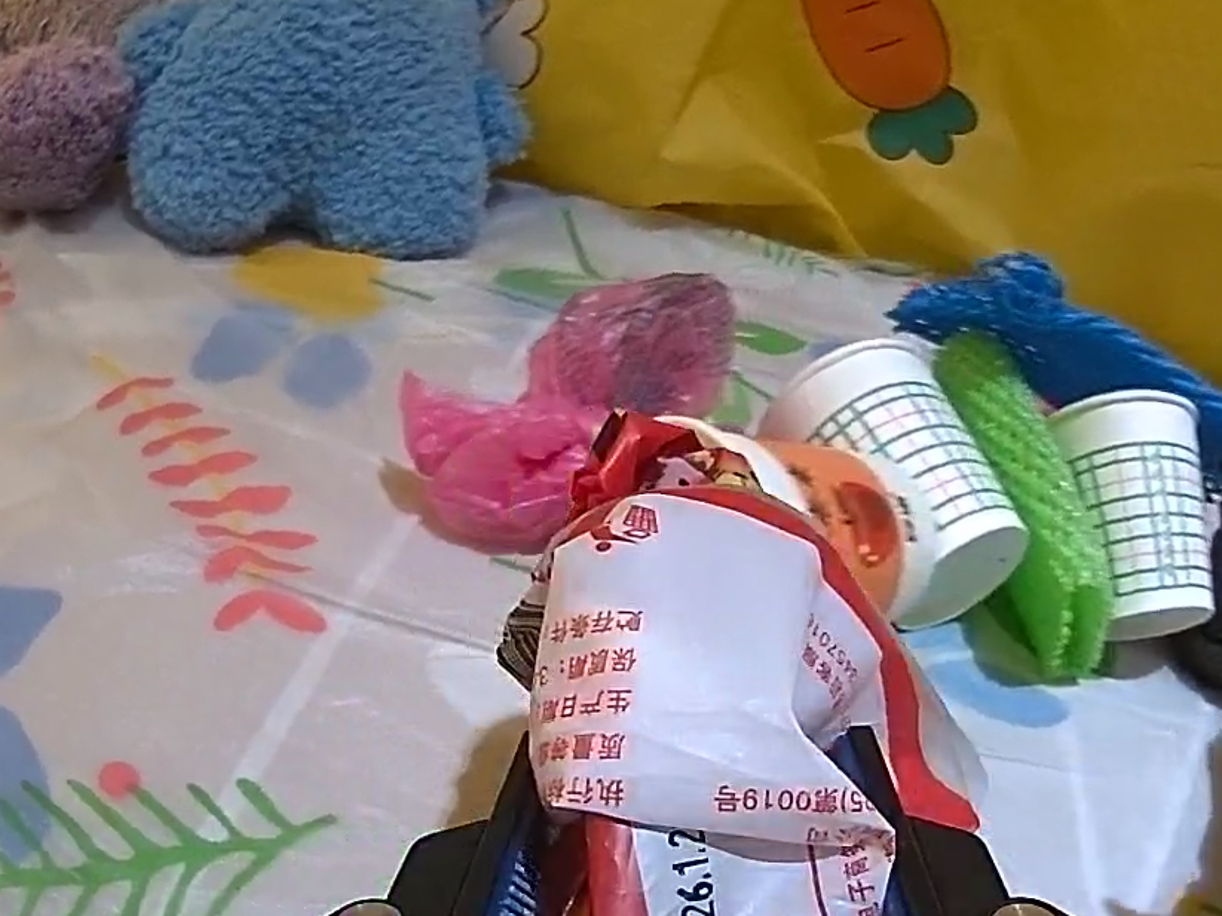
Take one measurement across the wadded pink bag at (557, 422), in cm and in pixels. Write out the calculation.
Actual span ≈ 9.6 cm
Opposite edges: (423, 486), (732, 341)
Span in the image = √((732 - 423)² + (486 - 341)²) = 341 px
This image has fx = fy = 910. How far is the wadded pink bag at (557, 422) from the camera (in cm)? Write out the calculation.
Distance = focal length · actual span / span in the image = 910 · 9.6 / 341 = 25.6 cm
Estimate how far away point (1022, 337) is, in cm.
30.2
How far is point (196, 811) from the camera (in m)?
0.16
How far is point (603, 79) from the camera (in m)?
0.40
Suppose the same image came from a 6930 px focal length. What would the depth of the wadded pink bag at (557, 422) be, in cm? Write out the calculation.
Distance = focal length · actual span / span in the image = 6930 · 9.6 / 341 = 195.1 cm
